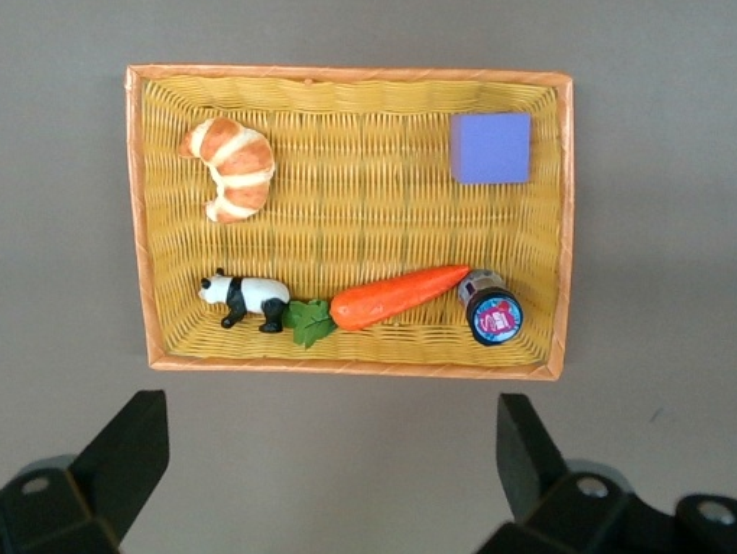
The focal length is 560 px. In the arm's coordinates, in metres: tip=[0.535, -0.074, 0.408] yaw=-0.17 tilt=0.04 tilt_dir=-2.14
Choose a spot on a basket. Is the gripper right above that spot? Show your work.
Basket: at (367, 204)
Where the gripper would land: (363, 226)
Offset right in the image ≈ 0.004 m
Offset up in the image ≈ 0.022 m
Image right, in the arm's axes = (cos(yaw), sin(yaw)) = (cos(-0.17), sin(-0.17)) = (0.986, -0.169)
Image up, in the arm's axes = (-sin(yaw), cos(yaw)) = (0.169, 0.986)
Move = offset right × image right + offset up × image up = 0.004 × (0.986, -0.169) + 0.022 × (0.169, 0.986) = (0.008, 0.021) m
Goal = tip + move = (0.535, -0.074) + (0.008, 0.021) = (0.543, -0.053) m
Distance to move = √(0.008² + 0.021²) = 0.022 m
Lined up (within 0.02 m)? 0.022 ≥ 0.02, so no
